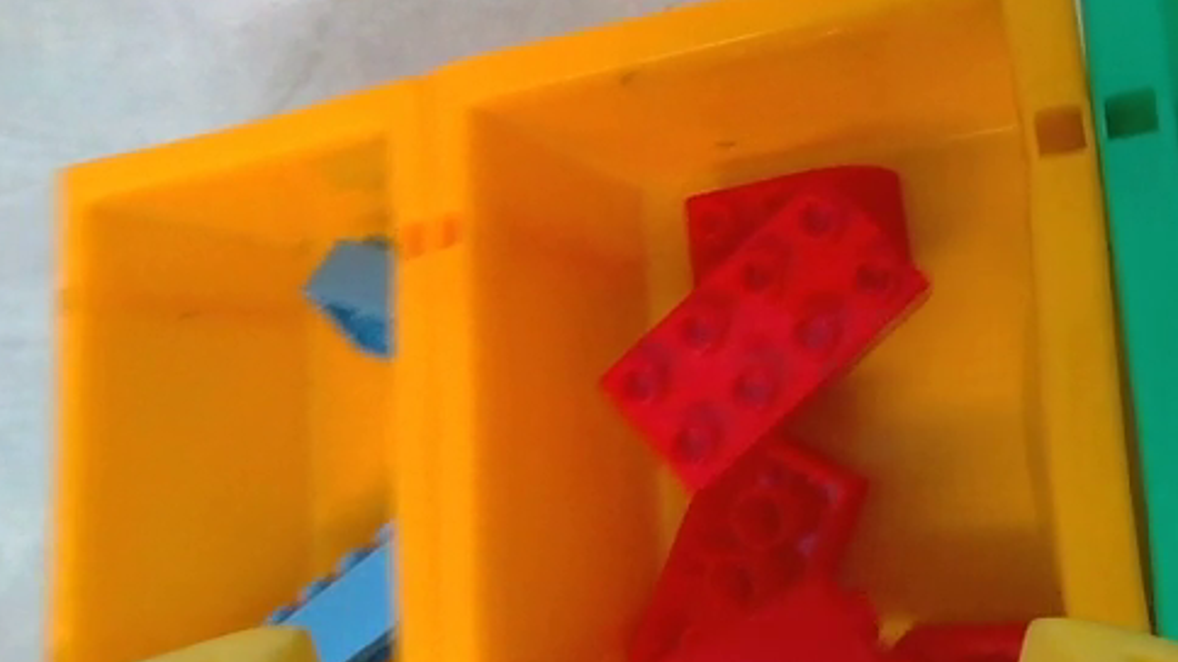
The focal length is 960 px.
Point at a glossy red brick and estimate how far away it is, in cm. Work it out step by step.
Pixel: (816, 285)
Edge pixels: (648, 438), (879, 230)
Size in the image = sqrt((879 - 648)^2 + (438 - 230)^2) = 311 px
Real size: about 6.4 cm
Depth = focal length * real size / size in the image = 960 * 6.4 / 311 = 19.8 cm
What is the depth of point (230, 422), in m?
0.274
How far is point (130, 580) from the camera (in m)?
0.244
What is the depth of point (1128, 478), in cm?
13.3
